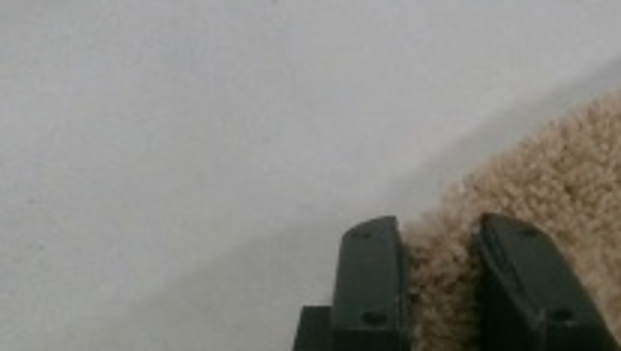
Q1. Less than 20 centimetres between the lens and the spot at (568, 199)? Return a boolean.
A1. True

Q2. Find the distance between the spot at (16, 217) and the camera. Use centimeters. Roughly is fine.
A2. Roughly 11 centimetres

Q3. the depth at the spot at (403, 91) in centimeters? Roughly is fine.
A3. Roughly 13 centimetres

Q4. Could you work out the distance between the spot at (121, 187) and the spot at (424, 130) in centimeters? Roughly is fine.
A4. Roughly 6 centimetres

Q5. How far away does the spot at (424, 130) sit from the point where this was shot in centimeters? Roughly is fine.
A5. Roughly 13 centimetres

